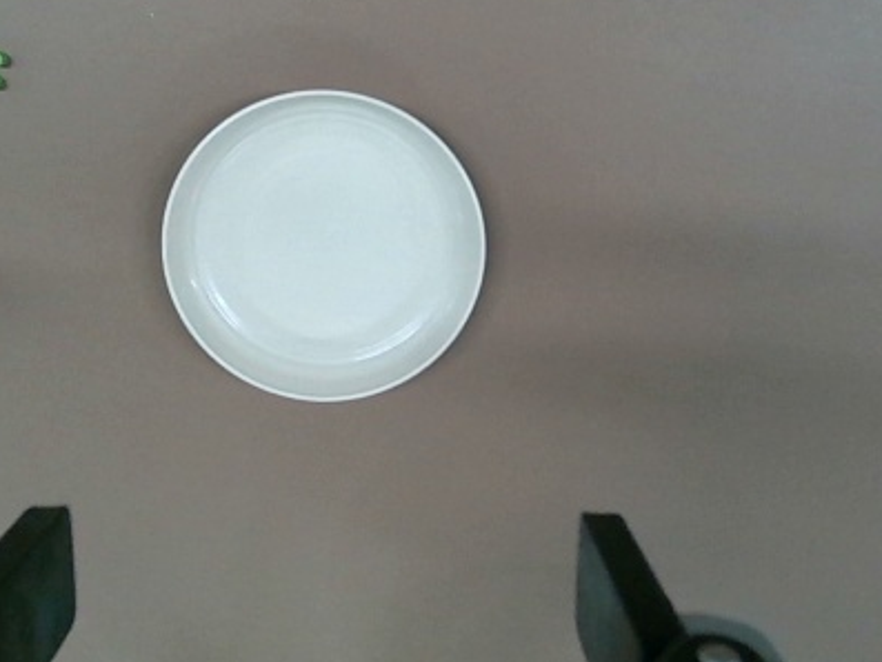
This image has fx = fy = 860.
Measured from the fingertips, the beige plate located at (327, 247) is 0.385 meters away.
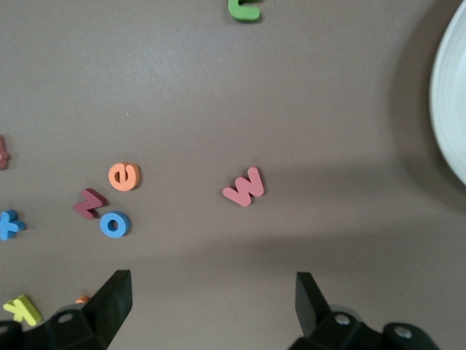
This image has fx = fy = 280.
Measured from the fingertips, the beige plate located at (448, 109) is 0.206 meters away.
